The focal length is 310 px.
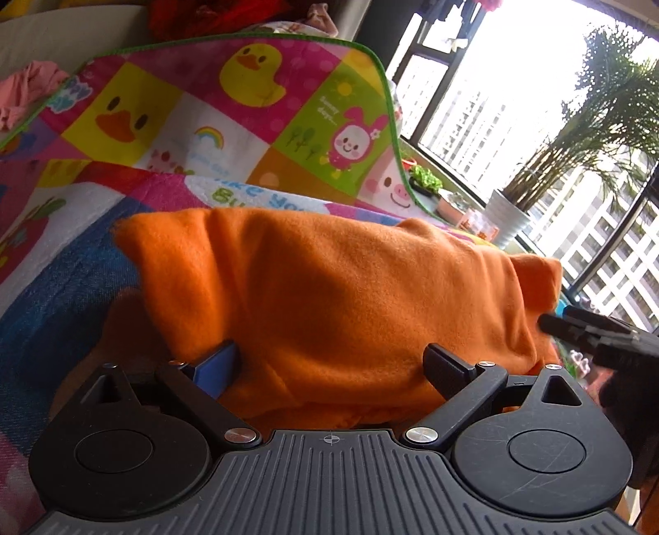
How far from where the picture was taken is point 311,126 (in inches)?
17.62

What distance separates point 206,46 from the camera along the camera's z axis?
0.38 m

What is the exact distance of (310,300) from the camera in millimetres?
131

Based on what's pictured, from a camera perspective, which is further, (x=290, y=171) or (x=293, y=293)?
(x=290, y=171)

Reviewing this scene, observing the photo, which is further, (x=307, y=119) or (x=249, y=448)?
(x=307, y=119)

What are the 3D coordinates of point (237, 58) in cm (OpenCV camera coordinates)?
(-15.1, -34.5, 38.7)

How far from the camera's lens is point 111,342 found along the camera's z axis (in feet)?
0.40

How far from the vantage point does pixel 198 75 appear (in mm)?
389

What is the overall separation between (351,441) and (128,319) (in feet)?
0.42

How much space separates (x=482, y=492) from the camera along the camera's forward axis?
4.5 centimetres

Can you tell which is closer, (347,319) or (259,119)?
(347,319)

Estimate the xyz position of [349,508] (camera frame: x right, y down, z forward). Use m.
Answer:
(0.003, 0.039, 0.045)

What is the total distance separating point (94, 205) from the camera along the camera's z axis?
6.86 inches

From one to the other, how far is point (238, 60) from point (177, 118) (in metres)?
0.13

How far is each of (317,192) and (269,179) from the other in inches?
3.18

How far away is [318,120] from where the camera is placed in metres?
0.45

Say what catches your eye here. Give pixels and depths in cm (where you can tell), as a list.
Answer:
- cartoon-print blanket [173, 115]: 40.3 cm
- orange fleece garment [330, 296]: 13.1 cm
- window [515, 103]
- potted palm [610, 136]

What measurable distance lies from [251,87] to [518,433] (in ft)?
1.65
